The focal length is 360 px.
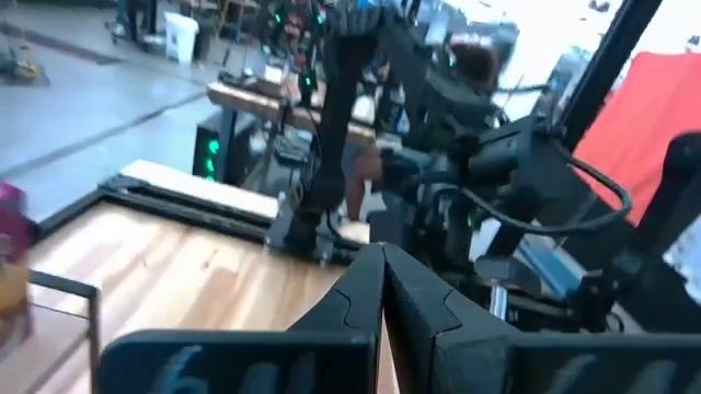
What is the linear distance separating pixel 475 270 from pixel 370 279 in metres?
0.259

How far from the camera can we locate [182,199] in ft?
2.292

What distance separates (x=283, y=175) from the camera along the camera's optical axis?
2765 millimetres

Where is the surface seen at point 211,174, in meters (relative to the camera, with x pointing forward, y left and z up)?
(2.171, 0.861, 0.158)

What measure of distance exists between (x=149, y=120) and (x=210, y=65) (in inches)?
95.72

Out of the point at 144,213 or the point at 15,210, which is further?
the point at 144,213

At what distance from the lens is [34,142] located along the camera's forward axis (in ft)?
7.599

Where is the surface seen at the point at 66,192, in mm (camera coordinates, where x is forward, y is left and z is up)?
(1989, 1622, 47)

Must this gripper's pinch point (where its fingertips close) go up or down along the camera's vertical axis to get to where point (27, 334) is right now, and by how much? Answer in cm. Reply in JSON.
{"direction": "down", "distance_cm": 7.6}

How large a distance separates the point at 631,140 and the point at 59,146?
14.225ft

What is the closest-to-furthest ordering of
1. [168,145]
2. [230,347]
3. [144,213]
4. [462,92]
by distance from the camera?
1. [230,347]
2. [462,92]
3. [144,213]
4. [168,145]

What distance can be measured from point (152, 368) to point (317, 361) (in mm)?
17

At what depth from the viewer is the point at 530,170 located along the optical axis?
0.941 ft

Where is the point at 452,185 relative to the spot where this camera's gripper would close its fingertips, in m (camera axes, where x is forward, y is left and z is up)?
(0.235, -0.087, 0.033)

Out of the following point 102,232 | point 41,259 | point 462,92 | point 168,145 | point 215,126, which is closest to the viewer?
point 462,92

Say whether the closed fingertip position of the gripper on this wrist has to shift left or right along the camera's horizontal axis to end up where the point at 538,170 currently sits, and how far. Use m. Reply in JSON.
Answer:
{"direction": "right", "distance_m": 0.143}

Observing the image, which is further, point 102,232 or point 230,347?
point 102,232

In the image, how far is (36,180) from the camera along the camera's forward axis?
2.009 metres

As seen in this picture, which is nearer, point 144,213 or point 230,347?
point 230,347

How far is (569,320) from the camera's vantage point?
709 millimetres

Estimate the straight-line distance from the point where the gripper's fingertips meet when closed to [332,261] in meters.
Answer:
0.584

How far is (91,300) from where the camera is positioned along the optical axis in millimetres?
263

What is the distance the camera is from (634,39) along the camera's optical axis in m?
0.505

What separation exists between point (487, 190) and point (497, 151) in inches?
1.50

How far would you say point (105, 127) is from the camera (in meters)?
2.796

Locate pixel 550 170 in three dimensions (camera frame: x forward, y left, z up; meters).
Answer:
(0.298, -0.167, 0.025)

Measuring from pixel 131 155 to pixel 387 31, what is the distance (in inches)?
105.08
